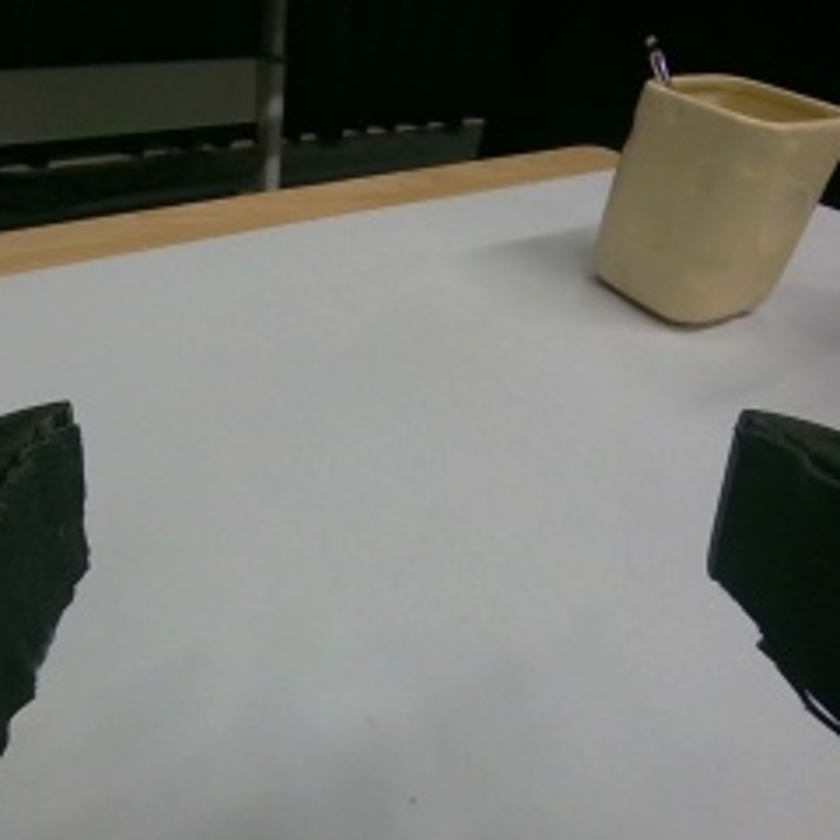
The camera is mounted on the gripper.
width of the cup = 0.10 m
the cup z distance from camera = 0.35 m
